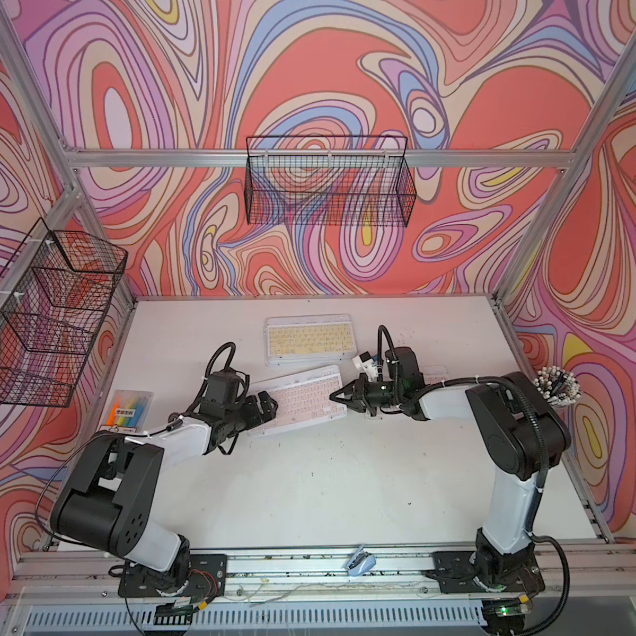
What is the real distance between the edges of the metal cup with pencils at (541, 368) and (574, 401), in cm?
8.7
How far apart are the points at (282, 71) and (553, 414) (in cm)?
80.2
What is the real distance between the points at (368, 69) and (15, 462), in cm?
106.9
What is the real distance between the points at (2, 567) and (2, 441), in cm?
23.1
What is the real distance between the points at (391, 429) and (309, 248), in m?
0.553
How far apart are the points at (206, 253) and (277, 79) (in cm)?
49.6
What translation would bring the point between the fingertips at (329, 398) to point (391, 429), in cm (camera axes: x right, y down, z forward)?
15.3, 7.6, 1.3
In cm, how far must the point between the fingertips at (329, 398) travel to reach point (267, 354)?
22.9
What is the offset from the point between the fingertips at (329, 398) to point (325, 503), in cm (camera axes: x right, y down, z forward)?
-1.5, 21.4, -9.1
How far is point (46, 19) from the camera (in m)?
0.718
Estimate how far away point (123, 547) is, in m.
0.447
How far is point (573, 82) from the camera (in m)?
0.812
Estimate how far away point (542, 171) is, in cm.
95.2
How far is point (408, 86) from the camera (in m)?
0.822
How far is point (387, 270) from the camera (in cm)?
119.5
